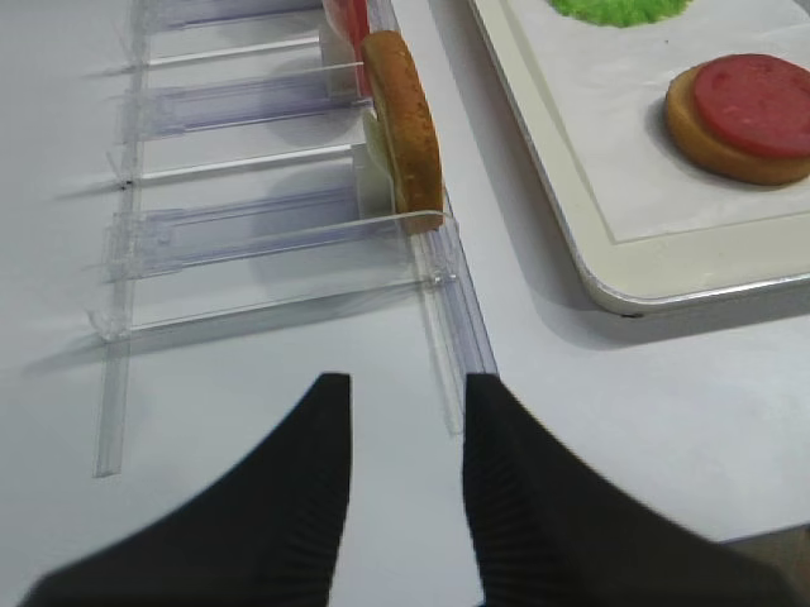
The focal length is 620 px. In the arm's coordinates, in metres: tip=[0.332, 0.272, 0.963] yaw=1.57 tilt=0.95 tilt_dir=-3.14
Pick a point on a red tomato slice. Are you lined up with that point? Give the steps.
Red tomato slice: at (752, 98)
Going straight down, the gripper lands at: (412, 554)
Offset right in the image ≈ 0.199 m
Offset up in the image ≈ 0.235 m
Image right, in the arm's axes = (cos(yaw), sin(yaw)) = (cos(1.57), sin(1.57)) = (0.001, 1.000)
Image up, in the arm's axes = (-sin(yaw), cos(yaw)) = (-1.000, 0.001)
Move = offset right · image right + offset up · image up = 0.199 · (0.001, 1.000) + 0.235 · (-1.000, 0.001) = (-0.235, 0.199) m
Target = tip + move = (0.332, 0.272) + (-0.235, 0.199) = (0.097, 0.471) m
Distance to move = √((-0.235)² + 0.199²) = 0.308 m
Lined up (within 0.02 m)? 0.308 ≥ 0.02, so no
